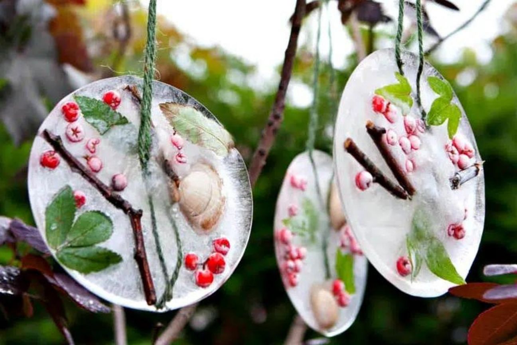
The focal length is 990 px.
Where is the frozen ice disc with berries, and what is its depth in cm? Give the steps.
Location: (408, 175)
Endpoints: (381, 51), (437, 295)
Size in the image = sqrt((437 - 381)^2 + (295 - 51)^2) = 250 px
Actual size ≈ 13.1 cm
Depth = focal length * actual size / size in the image = 990 * 13.1 / 250 = 51.9 cm
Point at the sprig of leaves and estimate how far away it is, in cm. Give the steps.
Location: (78, 234)
Endpoints: (52, 199), (104, 268)
Size in the image = sqrt((104 - 52)^2 + (268 - 199)^2) = 86 px
Actual size ≈ 3.9 cm
Depth = focal length * actual size / size in the image = 990 * 3.9 / 86 = 44.9 cm
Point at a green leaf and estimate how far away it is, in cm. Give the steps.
Location: (198, 127)
Endpoints: (160, 104), (230, 148)
Size in the image = sqrt((230 - 160)^2 + (148 - 104)^2) = 83 px
Actual size ≈ 4.1 cm
Depth = focal length * actual size / size in the image = 990 * 4.1 / 83 = 48.9 cm
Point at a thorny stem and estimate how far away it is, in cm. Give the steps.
Location: (116, 204)
Endpoints: (46, 129), (155, 301)
Size in the image = sqrt((155 - 46)^2 + (301 - 129)^2) = 204 px
Actual size ≈ 9.4 cm
Depth = focal length * actual size / size in the image = 990 * 9.4 / 204 = 45.6 cm
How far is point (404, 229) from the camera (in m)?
0.517
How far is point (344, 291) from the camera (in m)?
0.635
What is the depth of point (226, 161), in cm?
49.9
